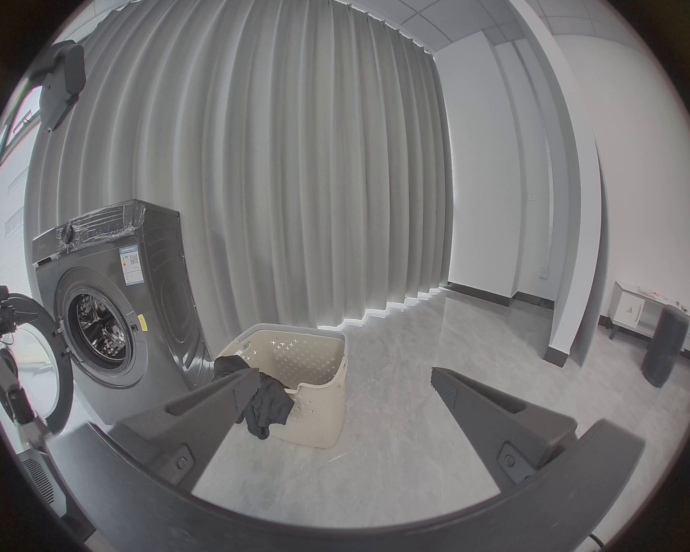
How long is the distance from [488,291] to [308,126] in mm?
2106

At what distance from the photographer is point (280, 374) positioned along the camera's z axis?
0.733 metres

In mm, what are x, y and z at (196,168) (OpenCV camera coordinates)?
(-733, -526, 681)

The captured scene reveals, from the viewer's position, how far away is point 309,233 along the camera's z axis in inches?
41.11

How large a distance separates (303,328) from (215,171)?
858mm

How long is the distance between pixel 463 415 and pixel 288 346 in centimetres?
70.6

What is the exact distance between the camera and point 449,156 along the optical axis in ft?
5.368

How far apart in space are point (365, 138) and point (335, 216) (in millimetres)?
623

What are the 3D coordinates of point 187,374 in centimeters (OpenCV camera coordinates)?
(-57.8, 36.0, 49.9)

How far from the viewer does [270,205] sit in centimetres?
89.7

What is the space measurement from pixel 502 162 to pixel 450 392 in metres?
2.156

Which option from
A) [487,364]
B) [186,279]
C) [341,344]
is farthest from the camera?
[487,364]

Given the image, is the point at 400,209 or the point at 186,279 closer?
the point at 186,279

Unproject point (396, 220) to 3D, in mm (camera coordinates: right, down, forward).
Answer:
(400, -435, 1404)

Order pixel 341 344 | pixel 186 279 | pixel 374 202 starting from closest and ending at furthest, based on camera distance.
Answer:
1. pixel 341 344
2. pixel 186 279
3. pixel 374 202

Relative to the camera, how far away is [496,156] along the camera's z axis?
128.1cm

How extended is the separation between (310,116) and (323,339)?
1.186 meters

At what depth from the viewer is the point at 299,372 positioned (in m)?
0.709

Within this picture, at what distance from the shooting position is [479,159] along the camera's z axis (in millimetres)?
1422

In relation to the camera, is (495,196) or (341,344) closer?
(341,344)

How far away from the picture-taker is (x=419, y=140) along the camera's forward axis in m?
1.335

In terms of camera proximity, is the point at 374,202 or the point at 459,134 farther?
the point at 459,134

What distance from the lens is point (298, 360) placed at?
692mm
